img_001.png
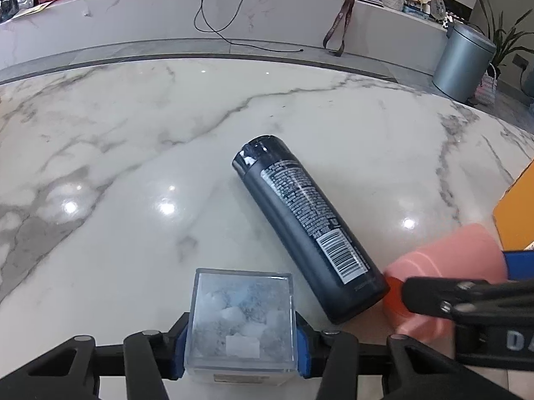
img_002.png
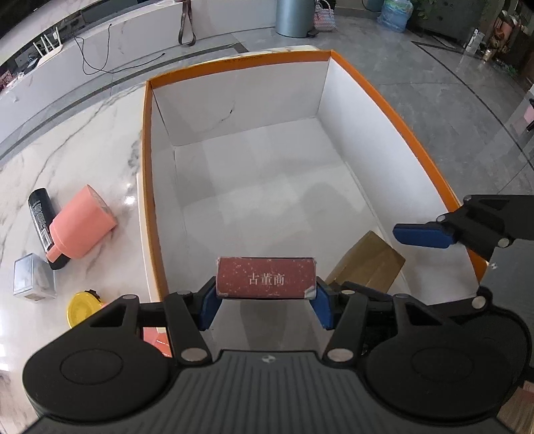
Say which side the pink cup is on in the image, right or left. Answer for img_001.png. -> right
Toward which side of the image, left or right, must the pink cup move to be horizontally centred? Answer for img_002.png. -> right
